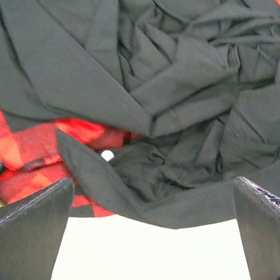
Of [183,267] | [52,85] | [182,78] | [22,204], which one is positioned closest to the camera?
[22,204]

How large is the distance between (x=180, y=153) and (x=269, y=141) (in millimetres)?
81

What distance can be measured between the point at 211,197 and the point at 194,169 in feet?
0.141

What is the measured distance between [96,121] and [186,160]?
0.090 metres

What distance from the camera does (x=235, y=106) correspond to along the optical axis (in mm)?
215

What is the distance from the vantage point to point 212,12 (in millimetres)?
203

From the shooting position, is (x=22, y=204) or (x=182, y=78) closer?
(x=22, y=204)

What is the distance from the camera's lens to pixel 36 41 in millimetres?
230

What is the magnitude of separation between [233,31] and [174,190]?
5.41 inches

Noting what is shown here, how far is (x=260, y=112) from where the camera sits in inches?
8.02

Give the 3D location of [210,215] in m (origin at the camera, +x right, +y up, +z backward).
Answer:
(0.053, -0.056, -0.195)

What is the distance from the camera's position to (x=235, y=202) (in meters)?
0.139

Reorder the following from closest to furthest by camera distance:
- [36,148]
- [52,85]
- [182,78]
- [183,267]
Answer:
[182,78] < [52,85] < [36,148] < [183,267]

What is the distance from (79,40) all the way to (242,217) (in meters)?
0.184

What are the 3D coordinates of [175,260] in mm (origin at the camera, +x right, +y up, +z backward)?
(54, -182, -398)

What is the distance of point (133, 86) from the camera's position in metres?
0.220

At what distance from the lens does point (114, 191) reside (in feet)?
0.696

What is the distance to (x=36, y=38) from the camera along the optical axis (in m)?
0.230

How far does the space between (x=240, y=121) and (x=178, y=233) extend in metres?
0.242

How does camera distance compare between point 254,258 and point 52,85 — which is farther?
point 52,85

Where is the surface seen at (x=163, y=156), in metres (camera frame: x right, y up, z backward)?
(0.022, -0.015, -0.251)

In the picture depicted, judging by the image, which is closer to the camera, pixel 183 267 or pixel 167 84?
pixel 167 84

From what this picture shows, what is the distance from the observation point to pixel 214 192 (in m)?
0.204
